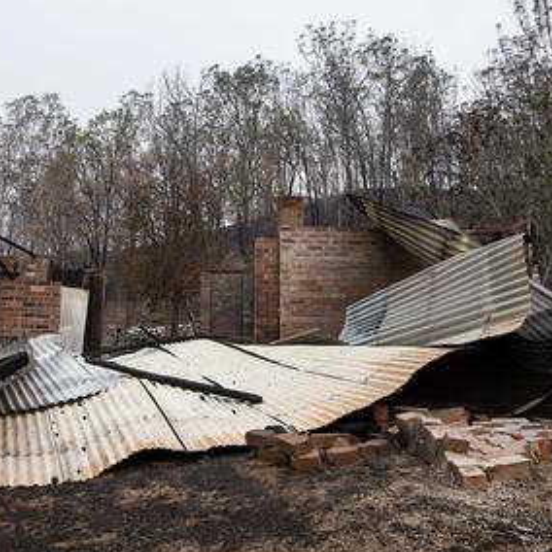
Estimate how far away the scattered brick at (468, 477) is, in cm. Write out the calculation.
Endpoints: (455, 477), (488, 477)
Real size ≈ 16.2 cm
Size in the image = 488 - 455 = 33 px
Focal length ≈ 530 px
Distance from the camera = focal length × real size / size in the image = 530 × 16.2 / 33 = 260.2 cm
